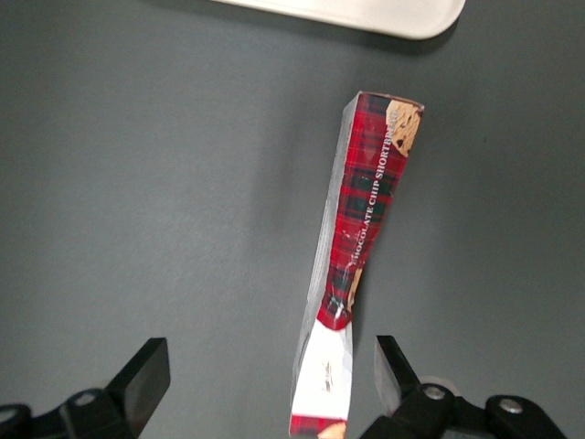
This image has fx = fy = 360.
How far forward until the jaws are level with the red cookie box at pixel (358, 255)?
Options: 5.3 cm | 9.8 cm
5.3 cm

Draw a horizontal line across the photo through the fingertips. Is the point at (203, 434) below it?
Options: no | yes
yes

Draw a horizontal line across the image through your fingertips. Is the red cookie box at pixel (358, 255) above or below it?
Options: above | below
above

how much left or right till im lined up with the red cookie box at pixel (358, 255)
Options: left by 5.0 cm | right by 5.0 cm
right by 5.0 cm

